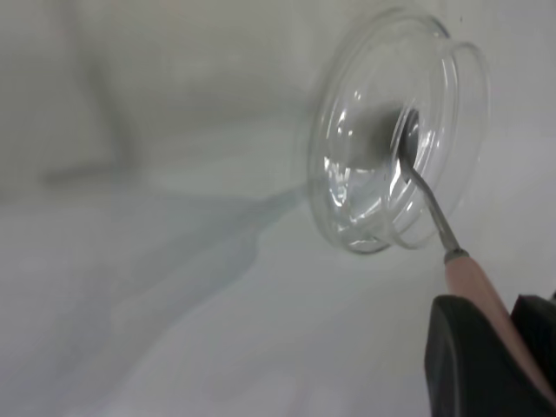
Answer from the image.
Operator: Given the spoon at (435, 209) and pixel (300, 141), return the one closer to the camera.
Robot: Pixel (300, 141)
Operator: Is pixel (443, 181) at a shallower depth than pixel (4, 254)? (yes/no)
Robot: No
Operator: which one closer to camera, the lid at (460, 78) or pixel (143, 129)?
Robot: Pixel (143, 129)
